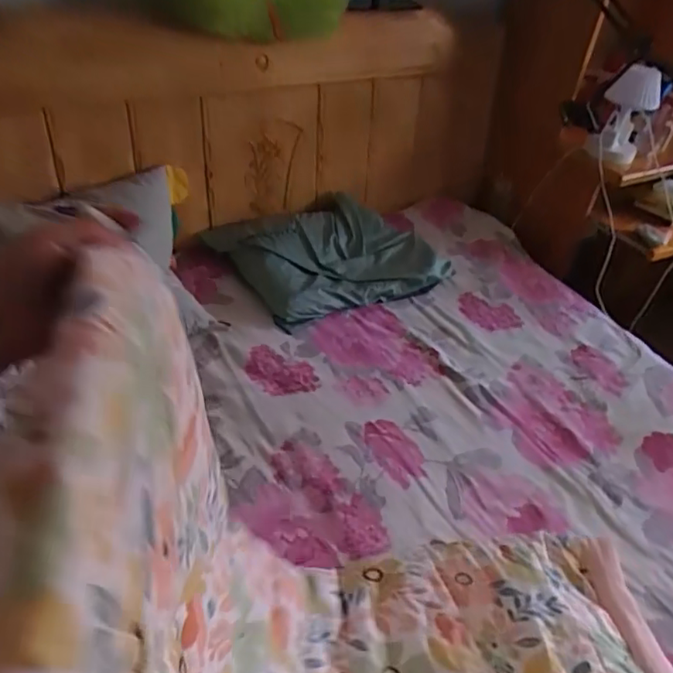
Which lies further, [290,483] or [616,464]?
[616,464]

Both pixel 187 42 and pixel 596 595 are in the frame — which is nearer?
pixel 596 595

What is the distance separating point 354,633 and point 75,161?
3.443ft

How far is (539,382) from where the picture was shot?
48.83 inches

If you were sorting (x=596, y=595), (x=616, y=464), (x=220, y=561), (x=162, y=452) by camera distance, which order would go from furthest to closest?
(x=616, y=464) → (x=596, y=595) → (x=220, y=561) → (x=162, y=452)

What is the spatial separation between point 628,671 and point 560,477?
35.2cm

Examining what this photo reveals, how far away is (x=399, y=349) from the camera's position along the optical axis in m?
1.269

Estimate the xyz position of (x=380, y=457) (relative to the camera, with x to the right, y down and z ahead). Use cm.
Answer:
(7.7, 21.0, 104.5)

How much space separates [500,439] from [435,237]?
2.318 feet

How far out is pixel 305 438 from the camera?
1.055 m

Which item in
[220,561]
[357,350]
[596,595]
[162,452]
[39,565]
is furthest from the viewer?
[357,350]

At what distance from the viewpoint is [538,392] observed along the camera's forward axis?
1.221 meters

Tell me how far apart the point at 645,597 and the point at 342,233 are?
0.940m

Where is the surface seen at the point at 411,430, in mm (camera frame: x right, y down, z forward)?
(137, 171, 1094)

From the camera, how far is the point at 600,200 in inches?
63.91

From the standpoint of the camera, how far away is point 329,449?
1045mm

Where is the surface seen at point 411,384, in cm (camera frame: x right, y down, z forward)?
(14.8, 9.6, 119.2)

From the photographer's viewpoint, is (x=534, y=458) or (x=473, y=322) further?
(x=473, y=322)

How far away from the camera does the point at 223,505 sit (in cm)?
60.3

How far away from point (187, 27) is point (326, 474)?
0.876 meters

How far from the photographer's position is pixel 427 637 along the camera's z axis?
77.7cm

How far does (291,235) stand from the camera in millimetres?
1359

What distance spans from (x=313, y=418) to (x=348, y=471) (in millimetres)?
130
